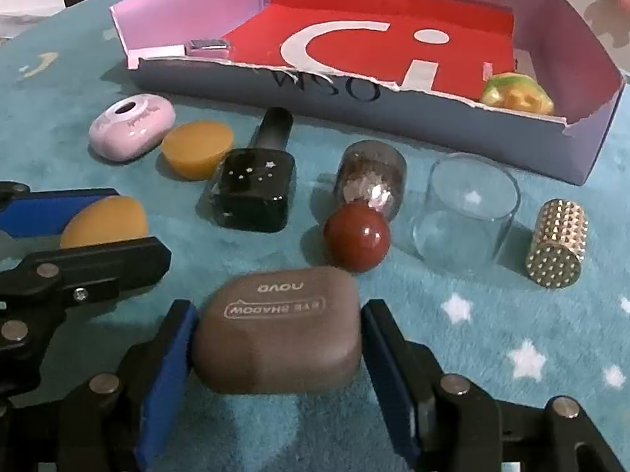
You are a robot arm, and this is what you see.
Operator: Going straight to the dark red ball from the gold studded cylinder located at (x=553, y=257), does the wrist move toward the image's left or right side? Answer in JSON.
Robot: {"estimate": "left"}
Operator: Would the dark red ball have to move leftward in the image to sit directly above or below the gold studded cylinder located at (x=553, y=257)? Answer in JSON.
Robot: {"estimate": "no"}
